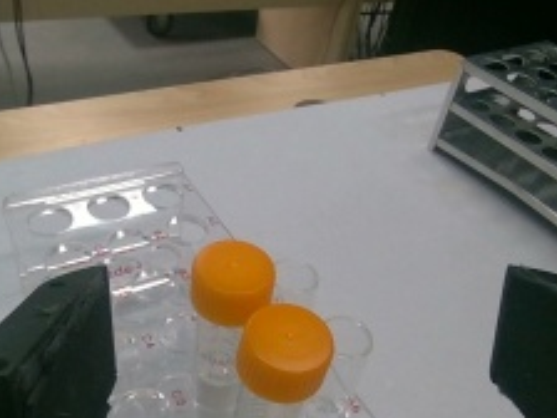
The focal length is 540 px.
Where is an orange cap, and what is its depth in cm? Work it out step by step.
Pixel: (287, 337)
Edge pixels: (269, 399), (299, 307)
Apparent size = sqrt((299 - 269)**2 + (399 - 307)**2) = 97 px
Physical size ~ 2.2 cm
Distance from the camera = focal length * physical size / apparent size = 540 * 2.2 / 97 = 12.2 cm
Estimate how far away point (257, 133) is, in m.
0.413
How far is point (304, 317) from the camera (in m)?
0.123
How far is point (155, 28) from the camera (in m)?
2.176
